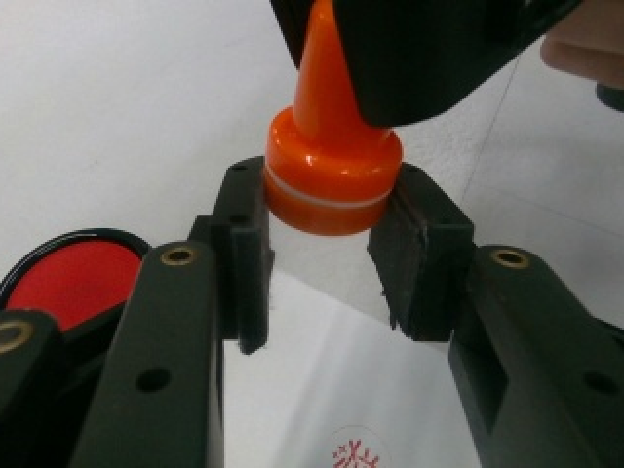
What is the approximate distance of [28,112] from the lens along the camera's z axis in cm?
24.3

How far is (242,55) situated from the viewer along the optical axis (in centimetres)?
28.2

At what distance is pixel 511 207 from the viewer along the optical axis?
0.702 ft

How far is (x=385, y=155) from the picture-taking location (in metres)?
0.08

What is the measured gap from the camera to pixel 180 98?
254 millimetres

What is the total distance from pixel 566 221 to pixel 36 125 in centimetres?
28.9

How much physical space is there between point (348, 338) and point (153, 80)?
0.20 metres

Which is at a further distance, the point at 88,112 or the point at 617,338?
the point at 88,112

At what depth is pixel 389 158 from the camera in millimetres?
85

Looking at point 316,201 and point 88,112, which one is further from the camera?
point 88,112

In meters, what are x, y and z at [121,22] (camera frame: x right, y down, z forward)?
(-0.139, -0.155, 0.302)

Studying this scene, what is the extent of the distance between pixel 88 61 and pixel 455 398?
29.1cm

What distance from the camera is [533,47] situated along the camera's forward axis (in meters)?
0.30

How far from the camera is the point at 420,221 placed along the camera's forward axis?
82 mm

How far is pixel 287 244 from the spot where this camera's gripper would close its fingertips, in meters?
0.09

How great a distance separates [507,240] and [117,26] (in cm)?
29.5

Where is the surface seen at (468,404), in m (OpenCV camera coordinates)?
(0.028, 0.031, 0.077)

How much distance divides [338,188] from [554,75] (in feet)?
0.88

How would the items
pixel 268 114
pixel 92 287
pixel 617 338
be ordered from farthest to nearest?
1. pixel 268 114
2. pixel 92 287
3. pixel 617 338

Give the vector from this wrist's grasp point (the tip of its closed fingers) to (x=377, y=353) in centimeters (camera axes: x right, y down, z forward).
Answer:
(2.6, 5.2, 6.0)

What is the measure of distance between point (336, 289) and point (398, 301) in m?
0.09

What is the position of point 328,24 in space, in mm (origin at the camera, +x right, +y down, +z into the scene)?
(2, -32, 64)

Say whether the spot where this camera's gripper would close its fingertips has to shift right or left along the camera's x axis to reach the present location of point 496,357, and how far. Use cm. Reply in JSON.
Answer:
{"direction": "right", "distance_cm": 3.3}

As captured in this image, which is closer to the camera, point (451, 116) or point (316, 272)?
point (316, 272)

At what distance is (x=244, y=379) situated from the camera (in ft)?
0.52

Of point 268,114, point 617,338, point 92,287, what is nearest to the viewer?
point 617,338

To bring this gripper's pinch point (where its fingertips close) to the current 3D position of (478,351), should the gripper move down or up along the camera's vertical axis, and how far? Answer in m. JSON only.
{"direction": "down", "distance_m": 0.026}
